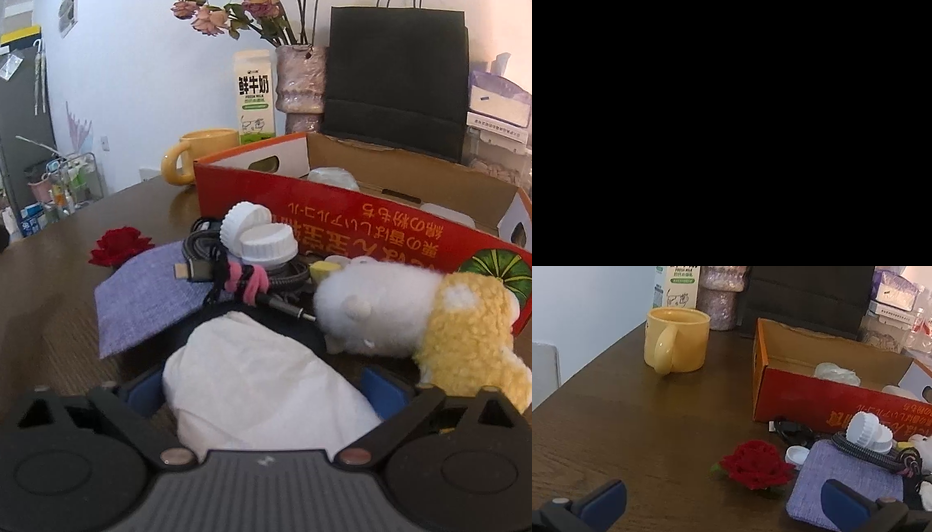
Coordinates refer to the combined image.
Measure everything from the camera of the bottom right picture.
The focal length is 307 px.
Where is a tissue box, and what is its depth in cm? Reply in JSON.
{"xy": [893, 286], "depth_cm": 53.8}
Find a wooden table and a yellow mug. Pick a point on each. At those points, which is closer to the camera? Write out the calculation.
Wooden table: pixel (645, 429), depth ~ 31.8 cm
Yellow mug: pixel (676, 339), depth ~ 41.3 cm
Compare the depths: 31.8 < 41.3
Answer: wooden table
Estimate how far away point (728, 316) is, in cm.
66.0
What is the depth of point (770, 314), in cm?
63.2
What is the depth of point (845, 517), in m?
0.11
